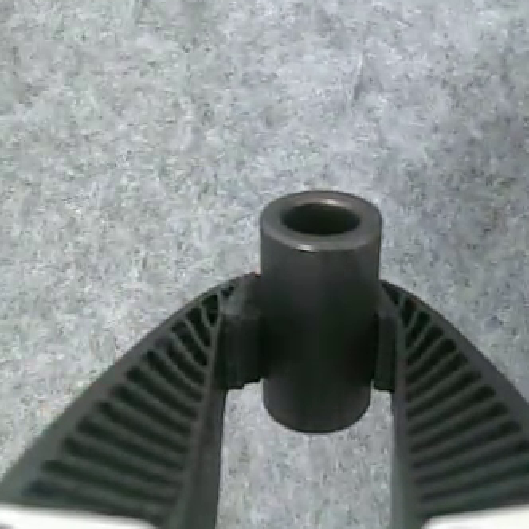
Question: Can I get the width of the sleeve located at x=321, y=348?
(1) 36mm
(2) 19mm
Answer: 2

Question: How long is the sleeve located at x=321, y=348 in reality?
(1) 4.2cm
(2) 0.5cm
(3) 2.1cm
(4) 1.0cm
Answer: 1

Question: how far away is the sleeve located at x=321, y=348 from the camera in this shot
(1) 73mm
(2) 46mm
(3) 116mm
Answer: 3

